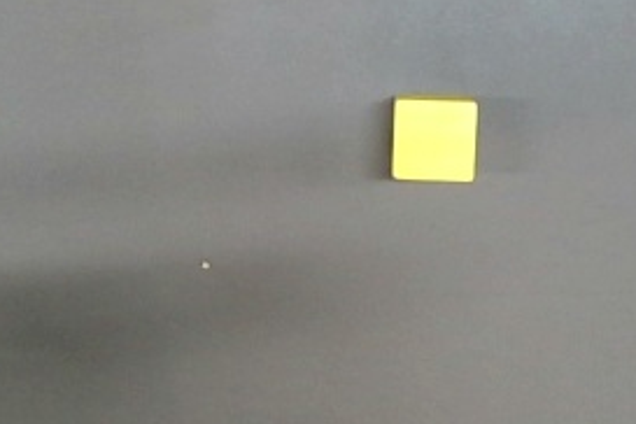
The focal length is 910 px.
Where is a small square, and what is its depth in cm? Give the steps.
Position in the image: (436, 126)
Edges: (434, 96), (434, 180)
Size in pixels = 180 − 96 = 84 px
True size ≈ 5.1 cm
Distance = focal length × true size ÷ size in pixels = 910 × 5.1 ÷ 84 = 55.2 cm
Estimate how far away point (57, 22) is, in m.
0.59
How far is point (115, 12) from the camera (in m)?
0.59
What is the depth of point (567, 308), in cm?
60.0
